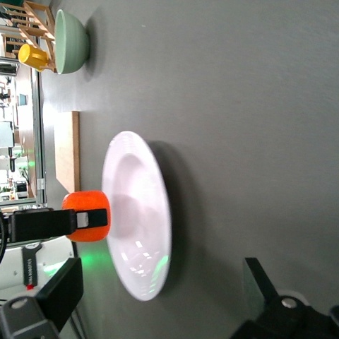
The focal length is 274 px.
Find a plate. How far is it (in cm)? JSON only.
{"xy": [141, 205], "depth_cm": 38.2}
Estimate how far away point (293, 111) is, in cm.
18.9
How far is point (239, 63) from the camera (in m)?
0.23
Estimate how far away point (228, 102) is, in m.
0.24
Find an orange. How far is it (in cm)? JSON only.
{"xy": [87, 199], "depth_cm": 39.0}
